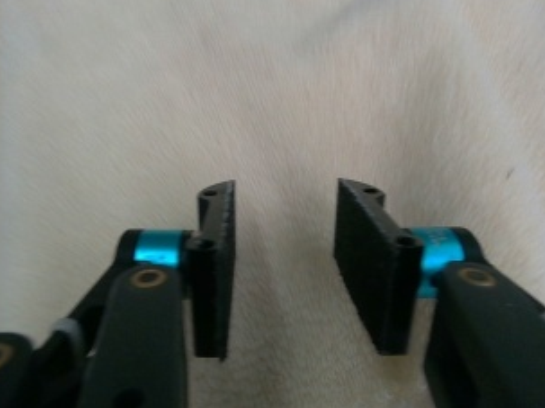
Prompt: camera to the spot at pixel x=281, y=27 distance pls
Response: 18 cm

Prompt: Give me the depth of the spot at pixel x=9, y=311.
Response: 15 cm

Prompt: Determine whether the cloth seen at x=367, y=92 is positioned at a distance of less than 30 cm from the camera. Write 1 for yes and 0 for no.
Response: 1

